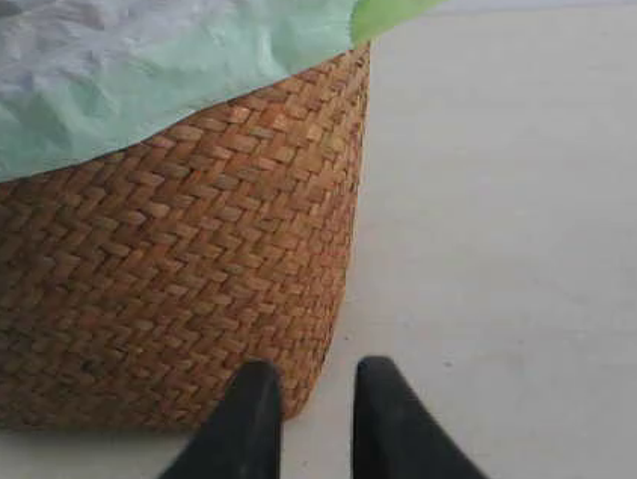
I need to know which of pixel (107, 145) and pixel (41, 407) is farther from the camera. It's pixel (41, 407).
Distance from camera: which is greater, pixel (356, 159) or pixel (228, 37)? Pixel (356, 159) is further.
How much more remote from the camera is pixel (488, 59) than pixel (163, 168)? About 0.324 m further away.
